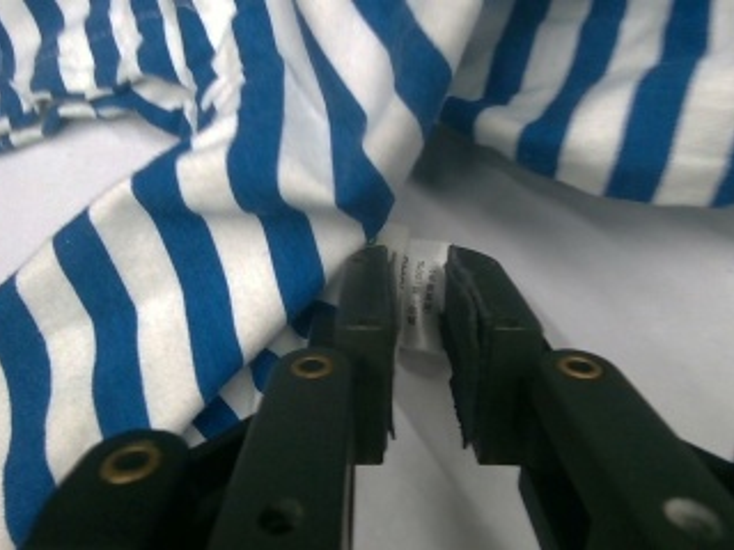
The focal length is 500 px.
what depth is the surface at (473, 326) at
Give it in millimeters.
81
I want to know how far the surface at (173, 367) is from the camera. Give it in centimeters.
11.8
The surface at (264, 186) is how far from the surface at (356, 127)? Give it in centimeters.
2.5
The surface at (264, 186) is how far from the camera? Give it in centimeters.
11.2
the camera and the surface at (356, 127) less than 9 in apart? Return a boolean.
true
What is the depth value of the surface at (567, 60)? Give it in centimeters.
13.6
